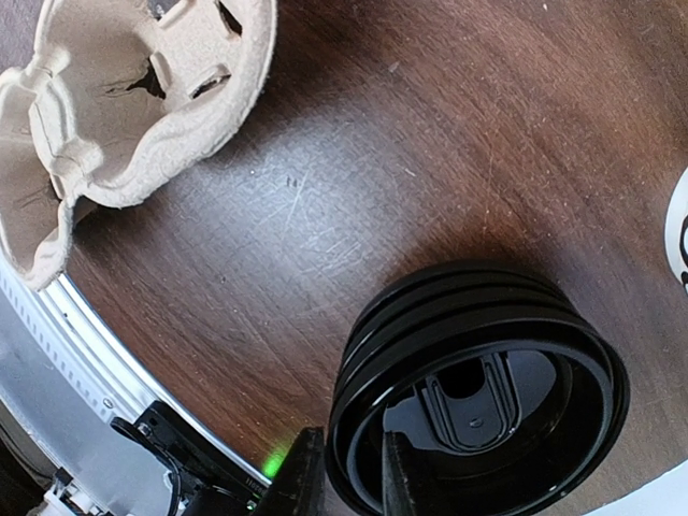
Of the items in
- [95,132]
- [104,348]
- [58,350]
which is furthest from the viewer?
[58,350]

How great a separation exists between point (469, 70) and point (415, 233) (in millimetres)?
60

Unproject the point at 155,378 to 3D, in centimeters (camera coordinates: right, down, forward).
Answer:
(-12.7, 8.1, 20.6)

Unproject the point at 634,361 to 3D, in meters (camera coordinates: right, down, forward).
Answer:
(0.126, 0.047, 0.122)

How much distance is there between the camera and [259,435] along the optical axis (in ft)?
0.65

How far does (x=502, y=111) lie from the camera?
0.346 ft

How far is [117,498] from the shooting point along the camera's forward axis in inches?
14.30

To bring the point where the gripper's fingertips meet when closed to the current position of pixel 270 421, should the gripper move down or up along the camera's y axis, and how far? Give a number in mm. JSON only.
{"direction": "down", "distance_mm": 40}

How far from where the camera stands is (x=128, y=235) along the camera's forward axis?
16.7cm

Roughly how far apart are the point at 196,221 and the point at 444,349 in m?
0.12

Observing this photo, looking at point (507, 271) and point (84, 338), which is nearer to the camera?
point (507, 271)

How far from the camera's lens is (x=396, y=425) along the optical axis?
100 millimetres

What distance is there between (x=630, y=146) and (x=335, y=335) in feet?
0.45

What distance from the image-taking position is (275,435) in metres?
0.19

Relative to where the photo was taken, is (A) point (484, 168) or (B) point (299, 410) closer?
(A) point (484, 168)

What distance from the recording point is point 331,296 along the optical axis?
0.15 meters

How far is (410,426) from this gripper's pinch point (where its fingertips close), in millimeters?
19

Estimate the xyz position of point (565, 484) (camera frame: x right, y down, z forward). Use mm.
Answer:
(72, 76, 90)

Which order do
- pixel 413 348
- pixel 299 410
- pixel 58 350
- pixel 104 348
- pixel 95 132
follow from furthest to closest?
pixel 58 350 > pixel 104 348 > pixel 299 410 > pixel 95 132 > pixel 413 348

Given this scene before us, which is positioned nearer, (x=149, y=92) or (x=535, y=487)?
(x=535, y=487)

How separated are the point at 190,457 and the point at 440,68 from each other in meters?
0.28

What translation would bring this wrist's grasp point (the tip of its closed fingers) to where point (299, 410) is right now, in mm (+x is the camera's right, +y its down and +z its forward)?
(-28, 26, 86)

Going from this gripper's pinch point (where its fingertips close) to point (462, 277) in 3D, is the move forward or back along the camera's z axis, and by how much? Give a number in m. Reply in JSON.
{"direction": "forward", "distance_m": 0.020}

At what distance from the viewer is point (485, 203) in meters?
0.12

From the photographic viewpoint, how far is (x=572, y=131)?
101 mm

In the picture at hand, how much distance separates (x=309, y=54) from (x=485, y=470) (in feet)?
0.53

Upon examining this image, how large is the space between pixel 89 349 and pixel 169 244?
0.14 metres
